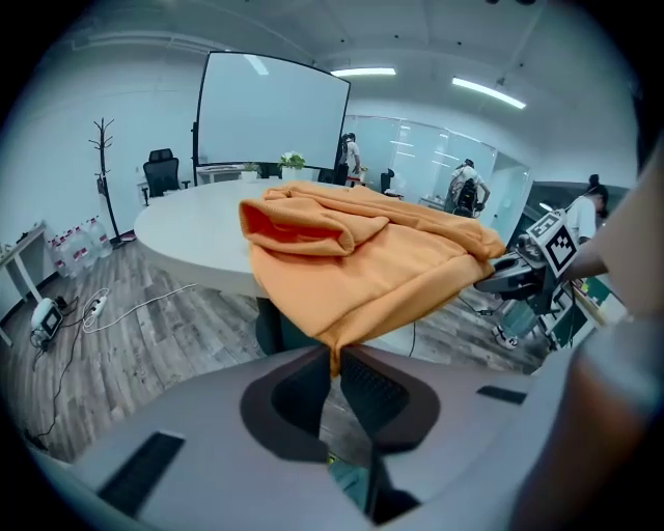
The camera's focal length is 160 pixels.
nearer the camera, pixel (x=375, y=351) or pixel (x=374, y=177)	pixel (x=375, y=351)
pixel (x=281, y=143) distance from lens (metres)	1.03
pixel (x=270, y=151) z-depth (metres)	1.02
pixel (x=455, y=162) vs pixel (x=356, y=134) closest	pixel (x=455, y=162)
